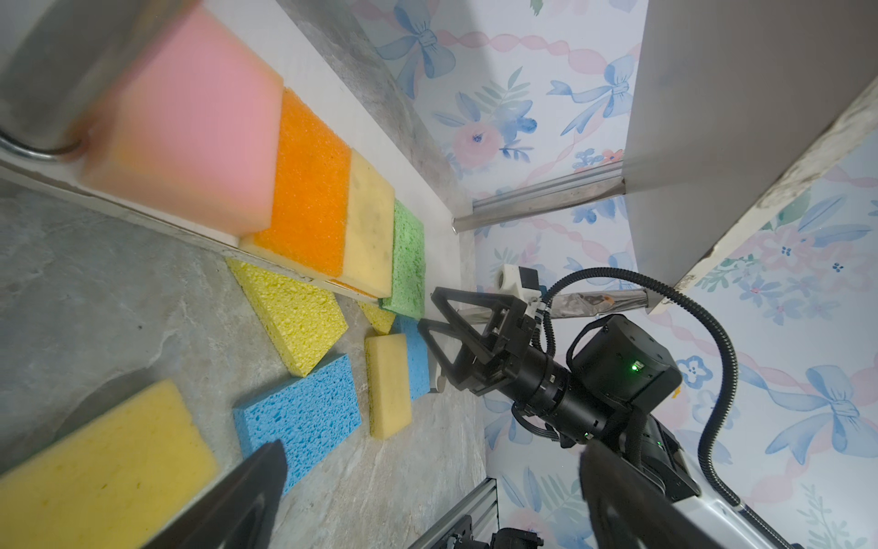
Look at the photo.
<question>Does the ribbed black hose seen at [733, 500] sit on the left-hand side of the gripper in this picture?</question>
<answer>no</answer>
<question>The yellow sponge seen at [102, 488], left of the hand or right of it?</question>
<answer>The answer is left.</answer>
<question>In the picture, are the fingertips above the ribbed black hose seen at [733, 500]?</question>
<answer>Yes.</answer>
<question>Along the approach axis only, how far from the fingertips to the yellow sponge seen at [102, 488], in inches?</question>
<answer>1.2 inches ahead.</answer>
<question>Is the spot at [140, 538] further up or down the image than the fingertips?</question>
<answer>In the image, the spot at [140, 538] appears further down.</answer>
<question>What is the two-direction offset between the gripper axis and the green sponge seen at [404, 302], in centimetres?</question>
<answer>The alignment correction needed for the green sponge seen at [404, 302] in the end effector's frame is 3.1 centimetres to the left and 8.0 centimetres down.</answer>
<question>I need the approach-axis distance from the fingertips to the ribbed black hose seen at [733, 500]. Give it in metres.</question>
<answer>Approximately 0.112 metres.</answer>
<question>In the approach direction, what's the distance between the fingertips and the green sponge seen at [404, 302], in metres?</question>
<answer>About 0.219 metres along the axis.</answer>
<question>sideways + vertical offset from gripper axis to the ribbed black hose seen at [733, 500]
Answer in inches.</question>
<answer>Move the gripper 11.5 inches to the right and 8.8 inches down.</answer>
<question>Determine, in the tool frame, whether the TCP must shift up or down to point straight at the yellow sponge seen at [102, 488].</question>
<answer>In the gripper frame, the vertical direction toward the yellow sponge seen at [102, 488] is down.</answer>
